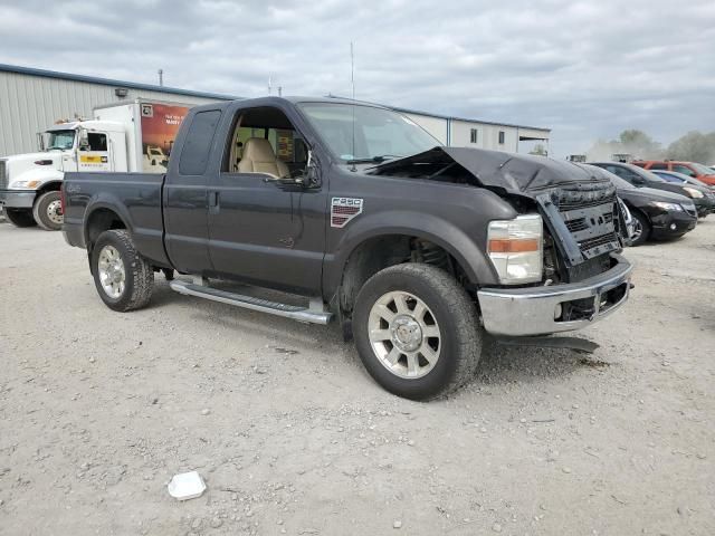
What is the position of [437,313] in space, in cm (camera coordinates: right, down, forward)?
(47, 27, 336)

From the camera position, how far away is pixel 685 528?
238 cm

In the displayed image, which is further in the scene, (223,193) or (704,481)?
(223,193)

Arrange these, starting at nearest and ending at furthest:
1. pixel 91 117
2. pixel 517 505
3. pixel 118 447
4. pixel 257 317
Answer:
pixel 517 505 → pixel 118 447 → pixel 257 317 → pixel 91 117

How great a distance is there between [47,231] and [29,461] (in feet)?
38.2

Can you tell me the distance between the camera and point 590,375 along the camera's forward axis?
398cm

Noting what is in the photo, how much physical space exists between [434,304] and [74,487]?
2085 mm

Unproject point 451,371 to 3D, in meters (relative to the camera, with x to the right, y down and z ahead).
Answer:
(0.55, 0.61, 3.35)

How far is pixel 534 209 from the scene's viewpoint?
3.37m

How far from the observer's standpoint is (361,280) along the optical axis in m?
4.12

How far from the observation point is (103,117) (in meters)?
15.9

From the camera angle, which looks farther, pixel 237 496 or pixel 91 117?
pixel 91 117

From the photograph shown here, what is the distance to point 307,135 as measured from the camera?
4129mm

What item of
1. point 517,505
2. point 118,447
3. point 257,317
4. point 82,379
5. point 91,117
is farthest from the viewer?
point 91,117

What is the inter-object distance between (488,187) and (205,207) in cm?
242

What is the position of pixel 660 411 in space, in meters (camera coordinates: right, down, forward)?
(1.82, 0.86, 3.43)

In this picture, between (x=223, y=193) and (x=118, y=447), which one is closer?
(x=118, y=447)

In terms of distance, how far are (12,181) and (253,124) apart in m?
10.7

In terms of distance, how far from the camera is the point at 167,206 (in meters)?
5.03

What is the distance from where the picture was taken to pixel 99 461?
9.61 feet

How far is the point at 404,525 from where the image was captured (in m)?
2.43

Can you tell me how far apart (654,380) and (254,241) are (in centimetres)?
303

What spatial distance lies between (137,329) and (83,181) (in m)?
1.85
